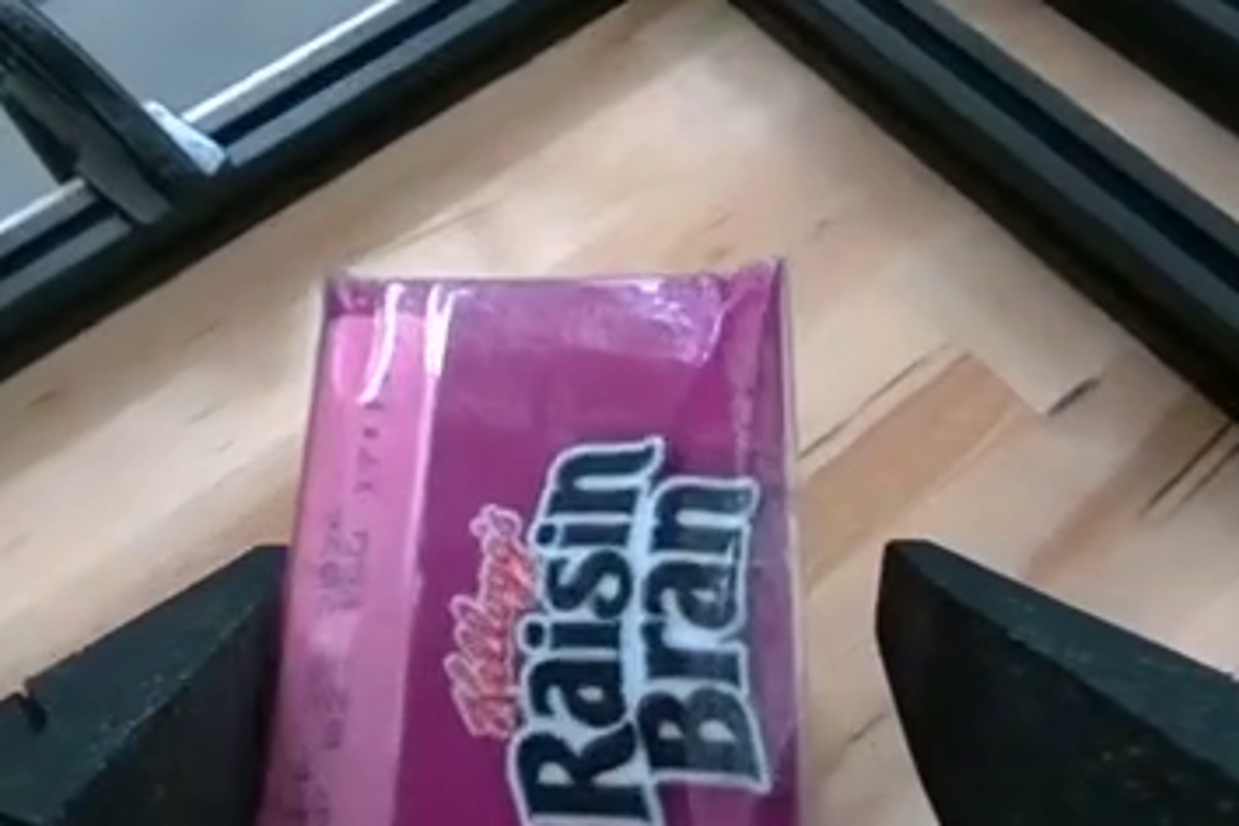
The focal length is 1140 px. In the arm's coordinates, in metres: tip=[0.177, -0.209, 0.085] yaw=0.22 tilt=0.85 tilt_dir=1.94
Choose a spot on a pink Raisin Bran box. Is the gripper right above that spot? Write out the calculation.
Pink Raisin Bran box: pixel (547, 642)
Where the gripper would land: (610, 588)
Error right in the image ≈ -0.004 m
Error up in the image ≈ -0.009 m
Image right, in the arm's axes = (cos(yaw), sin(yaw)) = (cos(0.22), sin(0.22)) = (0.976, 0.218)
Image up, in the arm's axes = (-sin(yaw), cos(yaw)) = (-0.218, 0.976)
Move = error right * image right + error up * image up = -0.004 * (0.976, 0.218) + (-0.009) * (-0.218, 0.976) = (-0.002, -0.010) m
Goal = tip + move = (0.177, -0.209) + (-0.002, -0.010) = (0.175, -0.219) m
Length of the move = sqrt((-0.002)^2 + (-0.010)^2) = 0.010 m
Lined up (within 0.02 m)? 0.010 < 0.02, so yes
